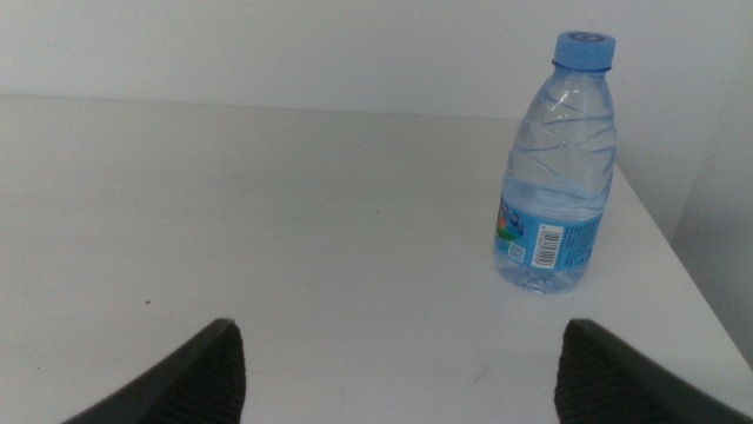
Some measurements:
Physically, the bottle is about 6 in in length.
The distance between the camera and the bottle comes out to 13 in.
